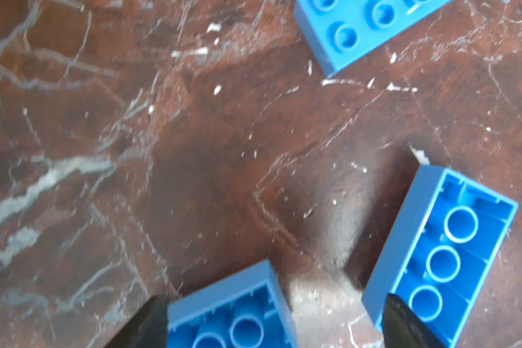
Would moving the gripper left take it away from the blue lego near (368, 0)? True or false?
=> True
For moving the blue lego near (368, 0) to the blue studded plastic brick near (454, 219), state the direction in the image: up or down.
=> Down
Along the gripper's pointing axis, does a displacement of 70 millimeters leave the fingertips short of the plane level with the blue studded plastic brick near (454, 219)? True or false?
=> False
To put the blue studded plastic brick near (454, 219) where the blue lego near (368, 0) is, should it go right or left in the photo?
=> Left
Is advancing the gripper 30 millimeters too little to take its fingertips up to the blue lego near (368, 0)? True or false?
=> True
